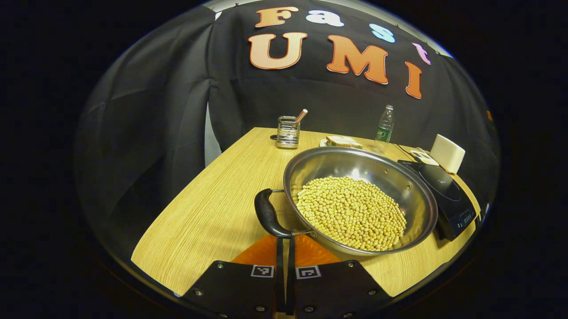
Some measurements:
Q: Distance from the steel pot at pixel (351, 162) to the wooden table at pixel (213, 208) in cm? Round it. Just the number.
A: 32
Q: Work out how far the wooden table at pixel (213, 208) is from the camera's viewpoint. Measure in cm. Round it. Just the number.
A: 22
Q: Of the steel pot at pixel (351, 162) and point (225, 146), which is a longer way from the camera?
A: point (225, 146)
Q: Checking: how far is point (394, 190) from my camera right now in cm? Round it. Just the number.
A: 24
